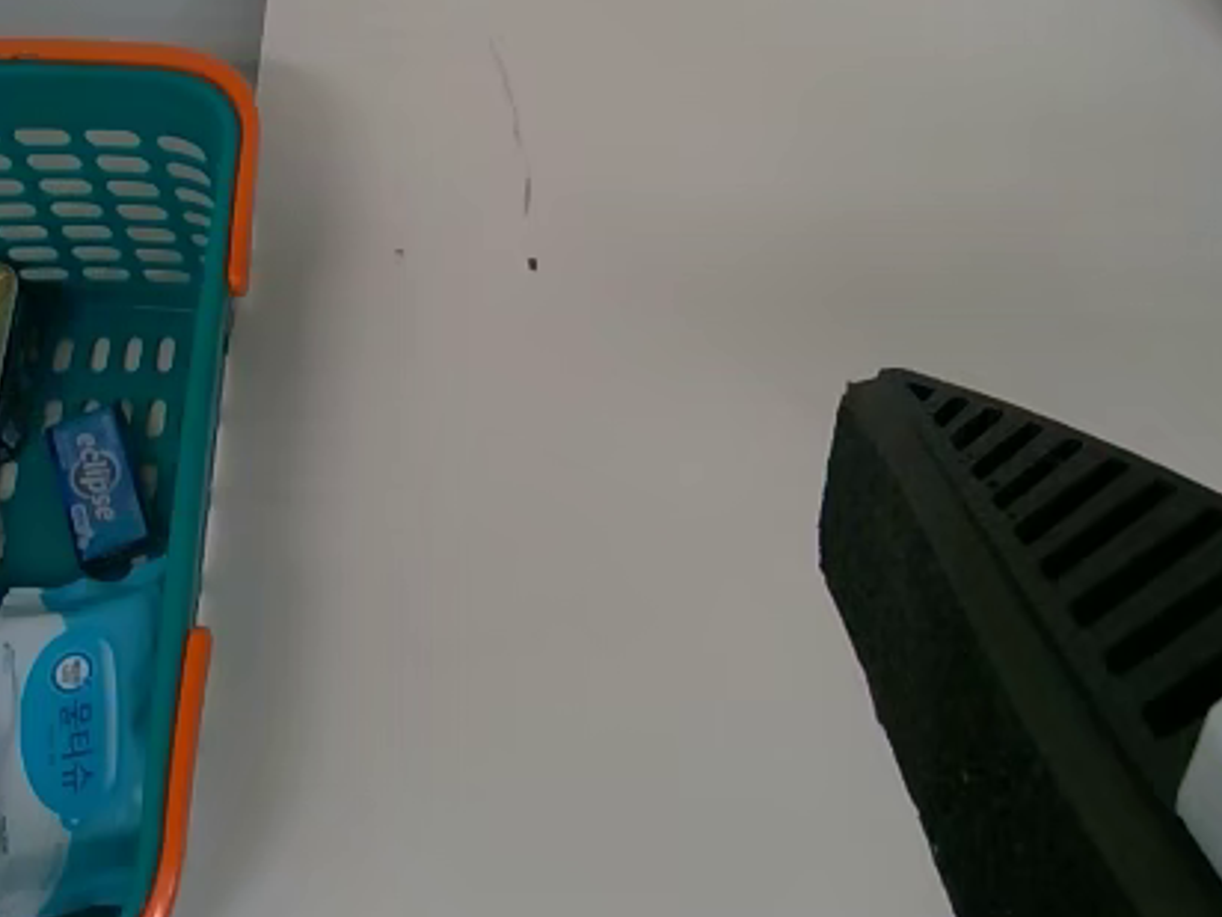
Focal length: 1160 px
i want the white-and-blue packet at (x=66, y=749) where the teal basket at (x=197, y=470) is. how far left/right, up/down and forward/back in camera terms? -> Right: 7.6cm, up: 13.0cm, back: 8.1cm
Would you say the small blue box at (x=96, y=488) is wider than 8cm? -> No
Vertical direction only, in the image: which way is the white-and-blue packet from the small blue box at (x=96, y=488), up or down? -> Down
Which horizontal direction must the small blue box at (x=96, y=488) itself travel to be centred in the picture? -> Right
